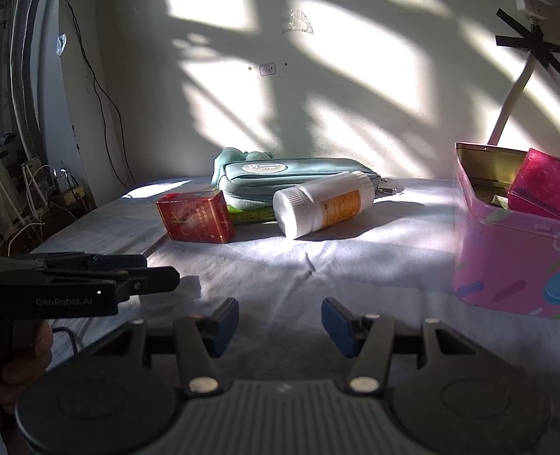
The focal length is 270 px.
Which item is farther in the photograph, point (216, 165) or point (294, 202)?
point (216, 165)

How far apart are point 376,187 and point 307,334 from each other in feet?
0.885

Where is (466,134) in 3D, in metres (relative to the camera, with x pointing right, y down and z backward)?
(0.306, -0.158, -0.353)

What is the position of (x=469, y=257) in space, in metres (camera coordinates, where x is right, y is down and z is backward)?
(0.124, 0.018, -0.146)

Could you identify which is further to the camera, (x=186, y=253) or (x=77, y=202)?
(x=77, y=202)

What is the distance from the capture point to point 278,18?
39.3 centimetres

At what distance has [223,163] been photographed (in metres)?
0.466

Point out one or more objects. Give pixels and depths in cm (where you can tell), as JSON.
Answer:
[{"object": "magenta packet", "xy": [542, 185]}, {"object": "flat green box", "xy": [253, 215], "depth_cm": 32.6}]

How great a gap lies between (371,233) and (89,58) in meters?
0.931

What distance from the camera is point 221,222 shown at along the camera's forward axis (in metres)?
0.288

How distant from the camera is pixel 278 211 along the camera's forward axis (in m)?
0.285

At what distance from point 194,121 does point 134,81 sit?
10.23 inches

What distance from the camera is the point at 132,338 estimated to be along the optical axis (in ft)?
0.234

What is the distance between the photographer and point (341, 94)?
1.395 ft

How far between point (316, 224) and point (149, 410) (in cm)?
23.7

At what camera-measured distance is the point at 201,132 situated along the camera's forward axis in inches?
23.49

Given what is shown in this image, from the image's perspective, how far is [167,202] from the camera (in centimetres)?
29.7

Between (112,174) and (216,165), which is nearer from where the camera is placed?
(216,165)
